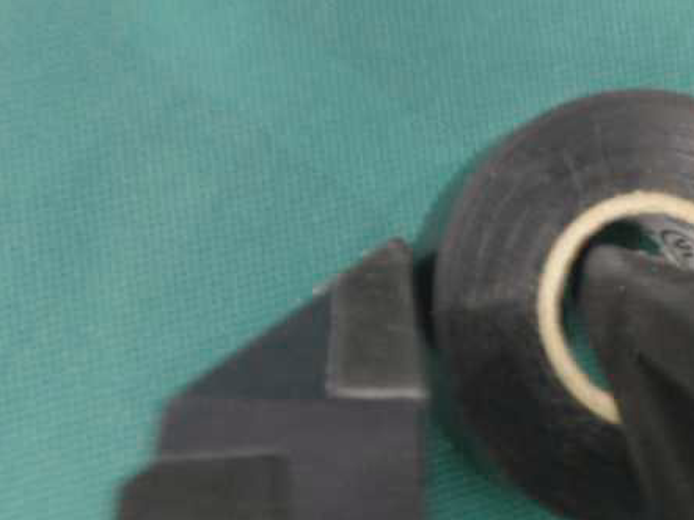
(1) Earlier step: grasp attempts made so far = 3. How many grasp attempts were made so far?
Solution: 3 grasp attempts were made.
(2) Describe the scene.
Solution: A roll of black tape with a pale cardboard core lies on a green woven cloth. Dark gripper fingers reach in from the bottom and right, one beside the roll and the other at its central hole.
(3) How far off is the spot at pixel [220, 46] from whoever took this picture in cm?
Solution: roughly 17.4 centimeters
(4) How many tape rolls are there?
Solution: There is one tape roll in view.
